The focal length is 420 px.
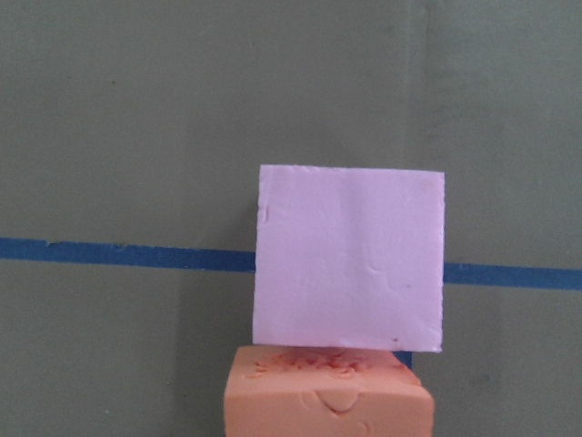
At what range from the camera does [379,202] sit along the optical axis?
0.14m

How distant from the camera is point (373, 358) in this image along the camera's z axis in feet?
0.48

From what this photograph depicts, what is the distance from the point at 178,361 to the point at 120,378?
27 mm

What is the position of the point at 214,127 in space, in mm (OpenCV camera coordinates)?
(-36, -44, 200)

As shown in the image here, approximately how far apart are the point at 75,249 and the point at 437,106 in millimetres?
184

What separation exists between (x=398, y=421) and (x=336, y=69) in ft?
0.50

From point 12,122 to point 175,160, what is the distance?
7.8 cm

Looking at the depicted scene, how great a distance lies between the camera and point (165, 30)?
201 mm

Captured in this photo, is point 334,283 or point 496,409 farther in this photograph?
point 496,409

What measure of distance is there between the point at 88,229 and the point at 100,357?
59mm

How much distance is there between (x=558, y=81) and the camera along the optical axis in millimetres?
206

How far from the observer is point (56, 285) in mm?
194

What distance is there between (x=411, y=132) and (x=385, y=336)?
106mm

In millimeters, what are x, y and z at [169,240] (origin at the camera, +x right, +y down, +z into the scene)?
(-57, 10, 197)

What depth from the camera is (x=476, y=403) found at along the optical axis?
19.7 centimetres

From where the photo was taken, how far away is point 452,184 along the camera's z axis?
202 millimetres

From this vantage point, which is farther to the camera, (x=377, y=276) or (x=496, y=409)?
(x=496, y=409)

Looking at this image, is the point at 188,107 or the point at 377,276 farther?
the point at 188,107

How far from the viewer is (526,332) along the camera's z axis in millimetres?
200

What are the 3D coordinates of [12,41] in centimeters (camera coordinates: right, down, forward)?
(-13.2, -8.5, 19.9)

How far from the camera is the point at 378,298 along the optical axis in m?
0.14
